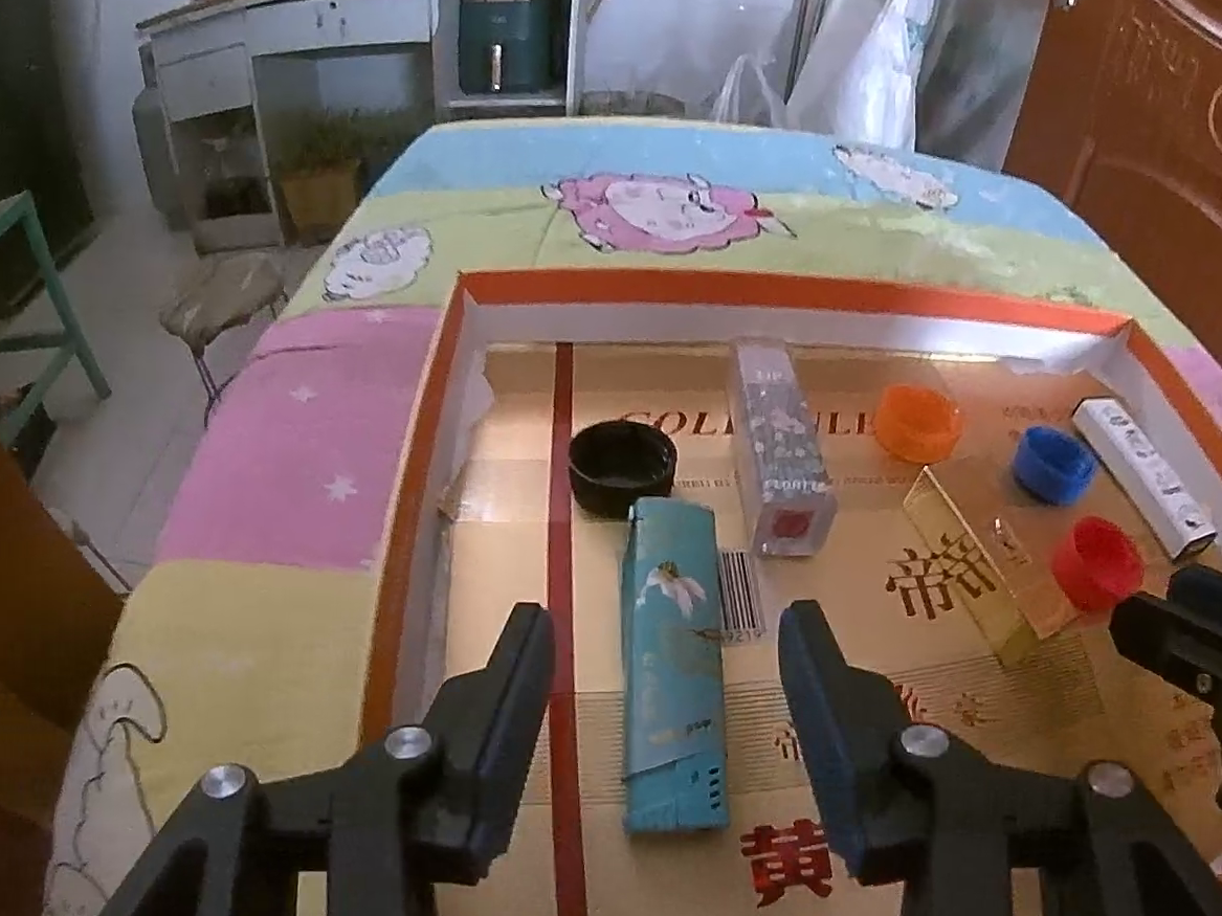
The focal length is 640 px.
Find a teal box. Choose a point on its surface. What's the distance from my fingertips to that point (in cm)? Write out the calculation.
Where the fingertips would meet: pixel (670, 619), depth ≈ 13.1 cm
Teal box: pixel (668, 573), depth ≈ 14.9 cm
Forward = object depth − fingertip depth = 14.9 − 13.1 = 1.8 cm
Right of the fingertips ≈ -0.1 cm
Down from the fingertips ≈ -0.6 cm
Straight-line distance = √(forward² + right² + down²) = √(1.8² + (-0.1)² + (-0.6)²) = 1.9 cm
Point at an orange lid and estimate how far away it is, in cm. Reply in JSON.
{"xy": [918, 426], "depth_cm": 20.2}
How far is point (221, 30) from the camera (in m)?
1.03
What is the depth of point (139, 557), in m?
0.82
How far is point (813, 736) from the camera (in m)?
0.09
